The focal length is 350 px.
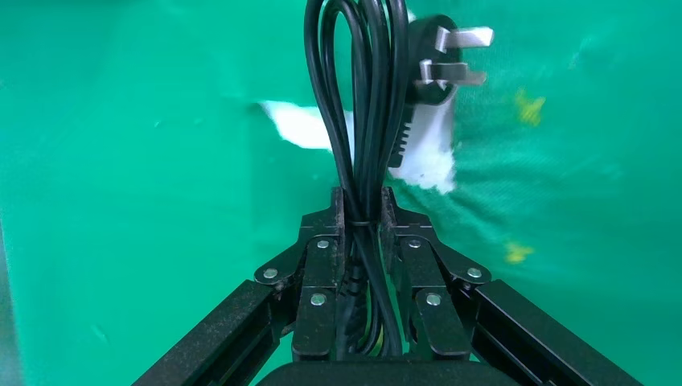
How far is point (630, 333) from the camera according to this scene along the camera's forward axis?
7.45 inches

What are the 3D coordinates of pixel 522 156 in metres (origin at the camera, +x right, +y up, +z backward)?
(0.098, 0.022, -0.189)

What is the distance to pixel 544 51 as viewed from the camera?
0.178 m

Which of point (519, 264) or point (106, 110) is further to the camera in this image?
point (106, 110)

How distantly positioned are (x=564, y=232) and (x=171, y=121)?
0.866 ft

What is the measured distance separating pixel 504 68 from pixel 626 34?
0.179ft

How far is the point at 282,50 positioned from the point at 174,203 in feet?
0.460

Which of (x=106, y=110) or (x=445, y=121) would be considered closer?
(x=445, y=121)

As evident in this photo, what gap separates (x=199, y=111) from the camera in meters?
0.244

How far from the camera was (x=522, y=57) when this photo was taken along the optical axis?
18.1 cm

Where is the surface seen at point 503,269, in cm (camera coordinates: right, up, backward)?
(9.4, -4.2, -20.2)

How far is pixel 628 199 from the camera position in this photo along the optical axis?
17.8 cm

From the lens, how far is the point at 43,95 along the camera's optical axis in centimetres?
28.5

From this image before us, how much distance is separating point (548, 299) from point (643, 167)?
3.31 inches

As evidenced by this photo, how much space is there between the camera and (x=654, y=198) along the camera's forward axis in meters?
0.175

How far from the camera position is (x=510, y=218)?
0.643 feet

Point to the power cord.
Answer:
(365, 105)

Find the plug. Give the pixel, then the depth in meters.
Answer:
(439, 69), 0.161 meters
